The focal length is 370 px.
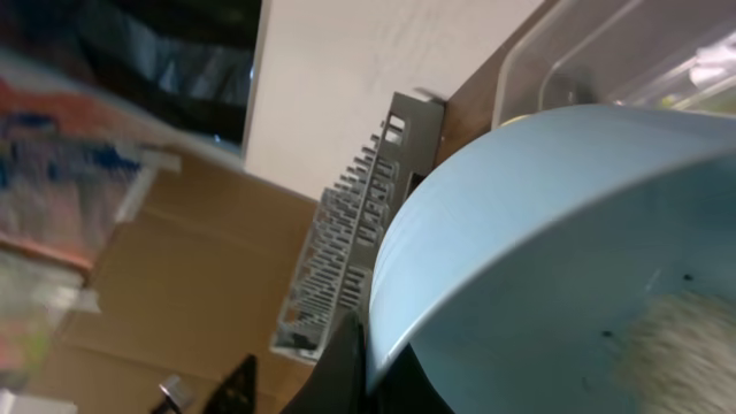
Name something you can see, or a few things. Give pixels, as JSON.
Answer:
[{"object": "bowl", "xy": [552, 230]}]

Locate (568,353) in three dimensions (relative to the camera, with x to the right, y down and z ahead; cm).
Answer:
(8.2, 6.0, 14.9)

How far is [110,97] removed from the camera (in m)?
1.152

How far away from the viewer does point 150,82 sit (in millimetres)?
1067

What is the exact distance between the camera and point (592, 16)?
0.794 ft

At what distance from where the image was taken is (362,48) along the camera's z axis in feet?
2.134

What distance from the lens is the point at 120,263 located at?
3.377 ft

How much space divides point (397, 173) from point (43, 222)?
100.4 cm

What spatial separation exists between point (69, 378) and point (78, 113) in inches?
29.21

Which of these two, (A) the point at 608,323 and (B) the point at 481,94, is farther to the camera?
(B) the point at 481,94

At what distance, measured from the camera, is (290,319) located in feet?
3.089

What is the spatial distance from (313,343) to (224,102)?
2.273ft

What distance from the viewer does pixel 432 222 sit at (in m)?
0.088

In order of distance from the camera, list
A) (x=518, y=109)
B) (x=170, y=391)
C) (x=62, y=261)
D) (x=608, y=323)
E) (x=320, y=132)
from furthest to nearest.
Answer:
(x=62, y=261), (x=320, y=132), (x=170, y=391), (x=518, y=109), (x=608, y=323)

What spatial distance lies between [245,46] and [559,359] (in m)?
0.878

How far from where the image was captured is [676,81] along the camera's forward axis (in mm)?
254

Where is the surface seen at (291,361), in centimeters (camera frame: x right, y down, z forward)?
(-21.3, 45.5, 108.3)
